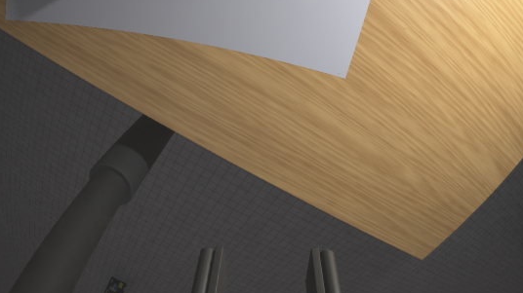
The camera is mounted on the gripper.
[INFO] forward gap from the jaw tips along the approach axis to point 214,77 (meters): 0.342
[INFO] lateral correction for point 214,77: left
